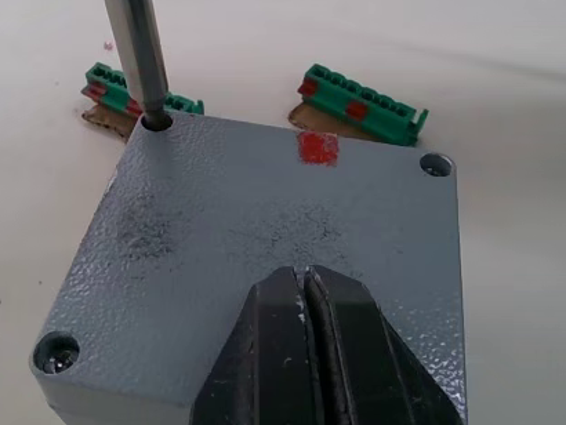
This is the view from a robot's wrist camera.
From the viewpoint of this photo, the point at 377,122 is 191 millimeters away.
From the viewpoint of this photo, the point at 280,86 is 213 millimeters away.
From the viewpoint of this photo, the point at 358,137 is 197 millimeters away.
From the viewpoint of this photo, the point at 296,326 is 88 millimeters away.
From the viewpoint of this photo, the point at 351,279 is 89 millimeters away.
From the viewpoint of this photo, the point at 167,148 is 120 millimeters away.
